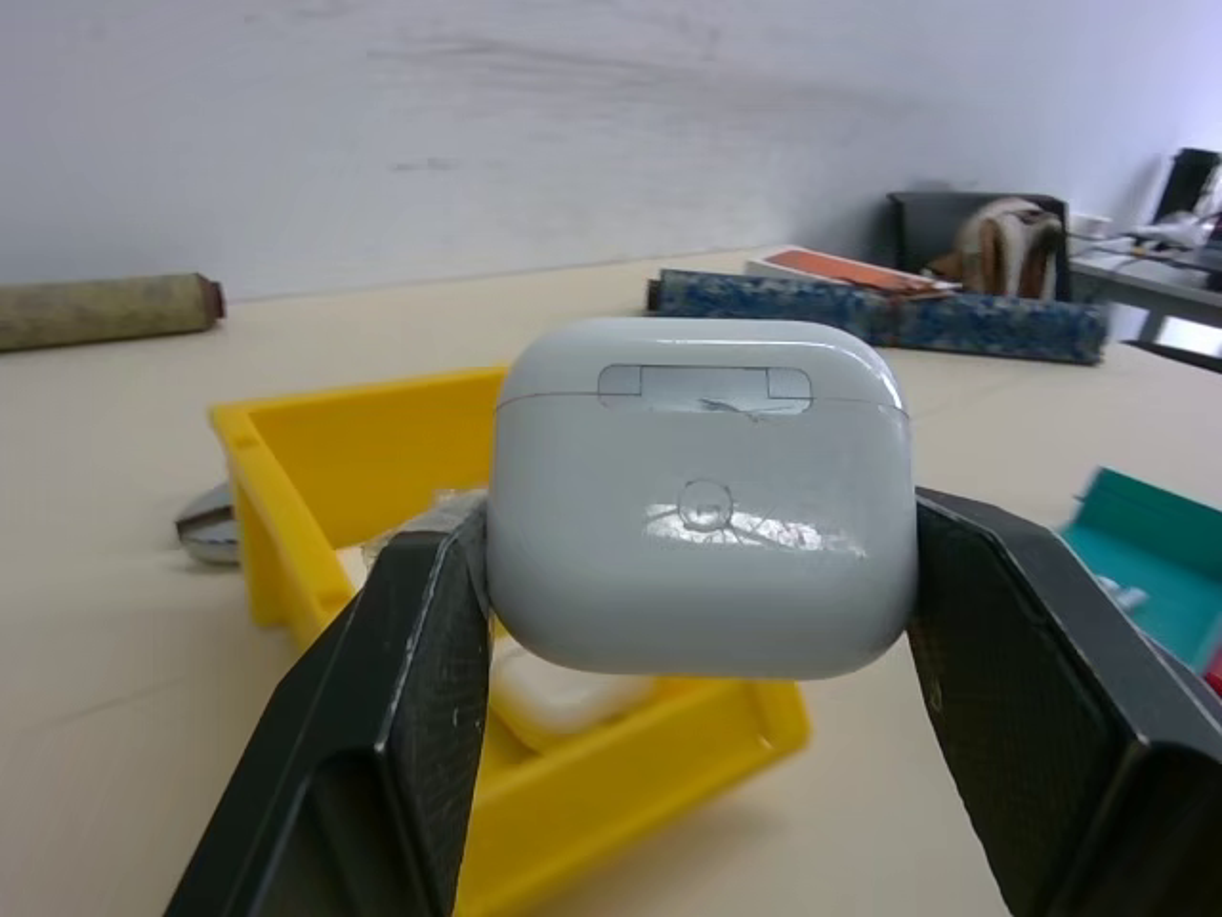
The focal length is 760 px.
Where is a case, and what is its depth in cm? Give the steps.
Position in the image: (699, 478)
Opposite edges: (489, 492), (915, 504)
Size in pixels = sqrt((915 - 489)**2 + (504 - 492)**2) = 426 px
Physical size ~ 5.2 cm
Distance = focal length * physical size / size in pixels = 760 * 5.2 / 426 = 9.3 cm
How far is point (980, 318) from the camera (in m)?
0.69
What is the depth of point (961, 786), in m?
0.08
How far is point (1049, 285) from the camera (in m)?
1.03
